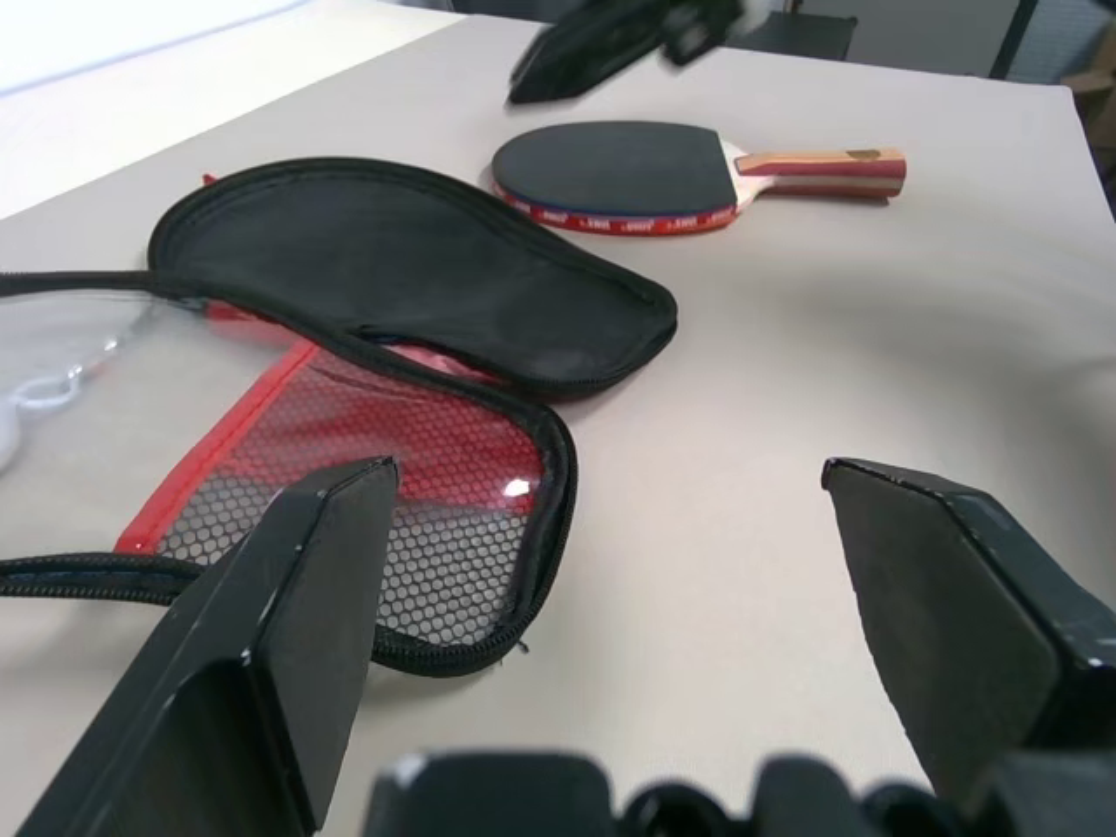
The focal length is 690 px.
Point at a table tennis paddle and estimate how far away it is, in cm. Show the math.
Location: (614, 178)
Endpoints: (494, 178), (904, 178)
Size in the image = 904 − 494 = 410 px
Actual size ≈ 24.2 cm
Distance from the camera = focal length × actual size ÷ size in the image = 690 × 24.2 ÷ 410 = 40.7 cm
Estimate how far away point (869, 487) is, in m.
0.092
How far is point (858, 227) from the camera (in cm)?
39.0
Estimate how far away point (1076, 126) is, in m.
0.509
